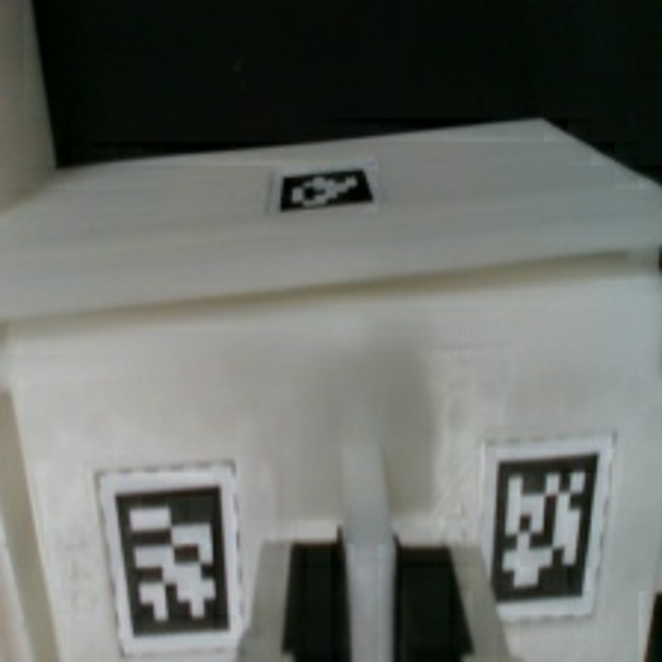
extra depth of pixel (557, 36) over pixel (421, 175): 3.8 cm
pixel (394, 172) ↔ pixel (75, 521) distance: 6.8 cm
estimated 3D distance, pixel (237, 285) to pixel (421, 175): 4.1 cm
